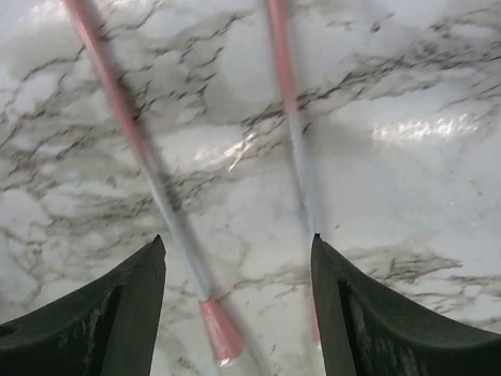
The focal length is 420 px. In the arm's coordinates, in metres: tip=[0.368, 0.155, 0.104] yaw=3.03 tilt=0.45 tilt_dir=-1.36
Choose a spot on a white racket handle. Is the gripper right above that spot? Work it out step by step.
White racket handle: pixel (240, 374)
Where the gripper would land: (267, 162)
Error right in the picture ≈ -0.016 m
Error up in the picture ≈ -0.146 m
Picture right, in the arm's axes = (cos(yaw), sin(yaw)) = (cos(3.03), sin(3.03)) = (-0.994, 0.111)
Picture up, in the arm's axes = (-sin(yaw), cos(yaw)) = (-0.111, -0.994)
Move = error right · picture right + error up · picture up = -0.016 · (-0.994, 0.111) + (-0.146) · (-0.111, -0.994) = (0.032, 0.143) m
Target = tip + move = (0.368, 0.155) + (0.032, 0.143) = (0.400, 0.298) m
Distance to move = √(0.032² + 0.143²) = 0.147 m
Lined up (within 0.02 m)? 0.147 ≥ 0.02, so no
